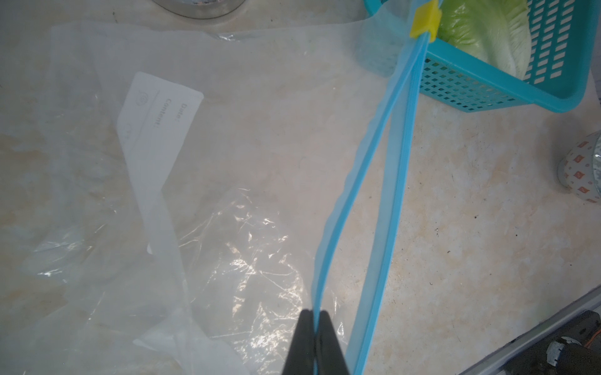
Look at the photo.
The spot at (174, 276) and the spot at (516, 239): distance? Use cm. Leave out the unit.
49.1

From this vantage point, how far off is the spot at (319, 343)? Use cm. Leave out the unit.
7.3

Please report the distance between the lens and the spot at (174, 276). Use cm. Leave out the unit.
23.3

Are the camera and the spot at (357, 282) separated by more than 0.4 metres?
no

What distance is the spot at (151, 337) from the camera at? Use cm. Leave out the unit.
22.7

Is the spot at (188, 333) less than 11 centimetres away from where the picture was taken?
no

